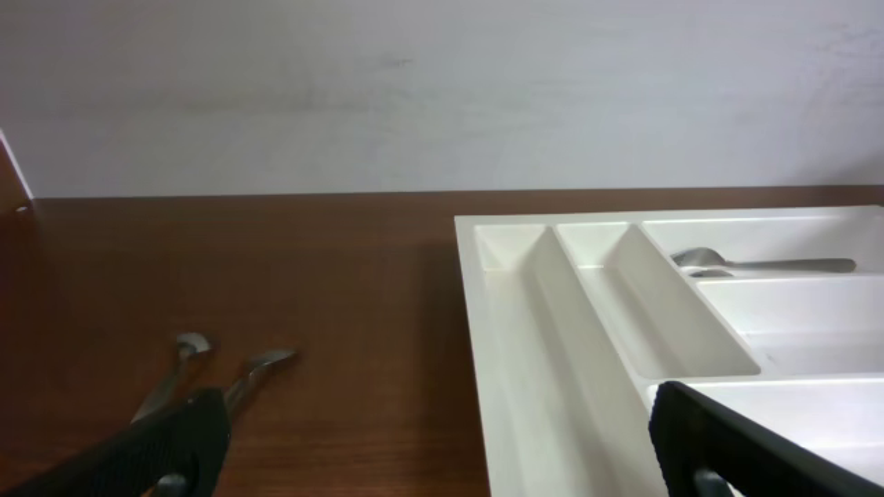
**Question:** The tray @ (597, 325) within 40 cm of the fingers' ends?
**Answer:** Yes.

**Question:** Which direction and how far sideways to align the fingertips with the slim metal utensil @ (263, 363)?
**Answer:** Left: 14 cm.

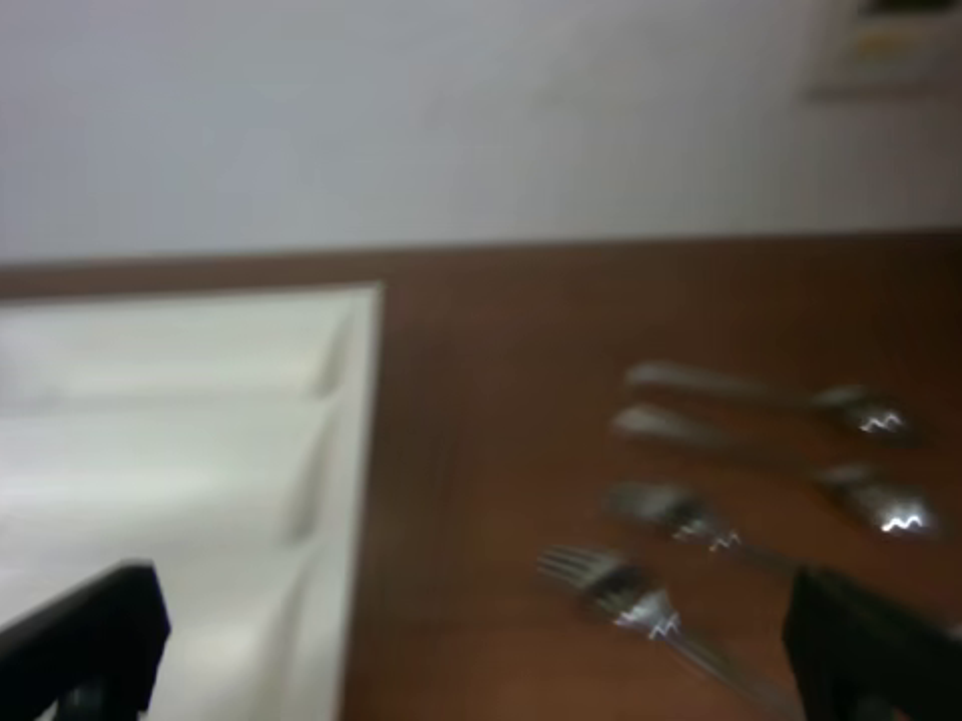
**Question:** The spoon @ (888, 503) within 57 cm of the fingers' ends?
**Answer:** Yes.

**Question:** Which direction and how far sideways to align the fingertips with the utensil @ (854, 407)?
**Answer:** Right: 25 cm.

